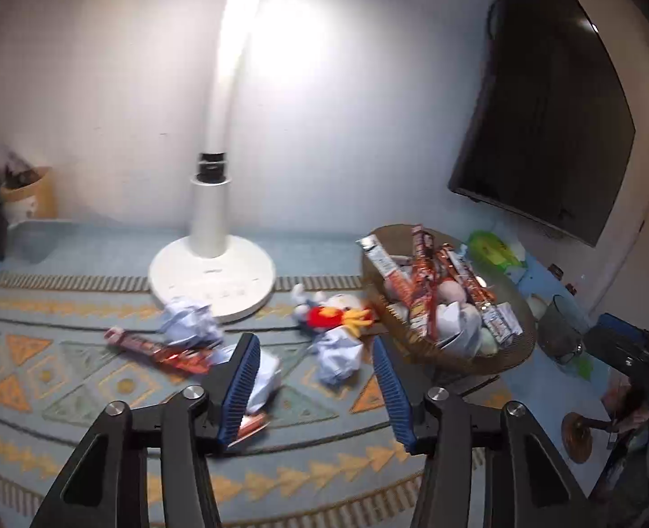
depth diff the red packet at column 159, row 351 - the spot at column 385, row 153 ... -20cm.
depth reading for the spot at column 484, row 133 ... 30cm.
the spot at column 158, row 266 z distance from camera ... 29cm.
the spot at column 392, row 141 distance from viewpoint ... 40cm.
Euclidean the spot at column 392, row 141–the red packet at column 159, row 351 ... 42cm.
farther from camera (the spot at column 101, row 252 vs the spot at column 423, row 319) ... The spot at column 101, row 252.
